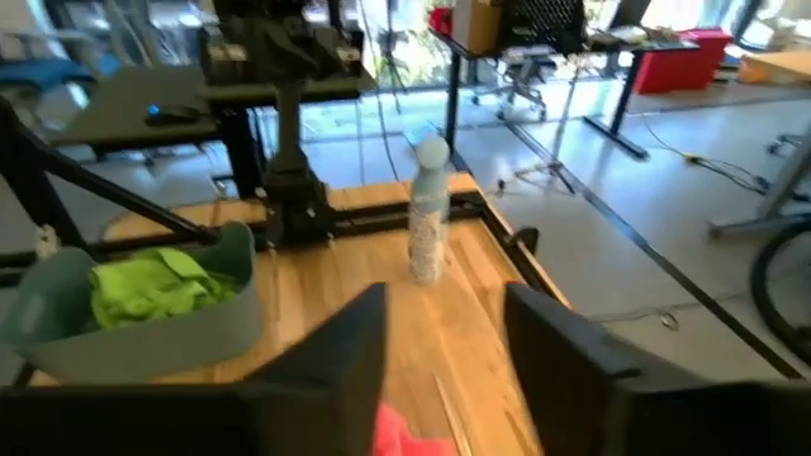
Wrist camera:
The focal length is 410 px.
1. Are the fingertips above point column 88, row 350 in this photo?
yes
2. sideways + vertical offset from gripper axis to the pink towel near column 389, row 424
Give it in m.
left 0.035 metres / down 0.270 metres
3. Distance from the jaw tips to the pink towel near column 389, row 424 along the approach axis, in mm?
215 millimetres
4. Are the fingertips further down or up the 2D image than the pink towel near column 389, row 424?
up
